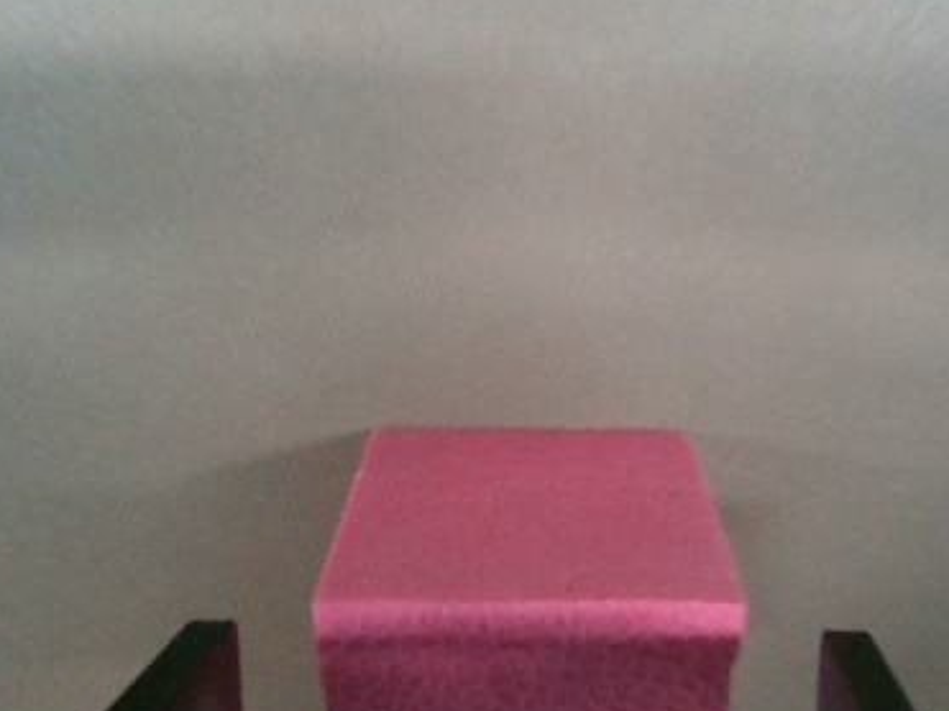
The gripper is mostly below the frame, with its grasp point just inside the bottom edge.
Operator: how much up/down does the arm need to go, in the gripper frame, to face the pink block straight on
Give it in metres.
Robot: 0.025 m up
Operator: Depth of the pink block from the viewer (metres)?
Robot: 0.134 m
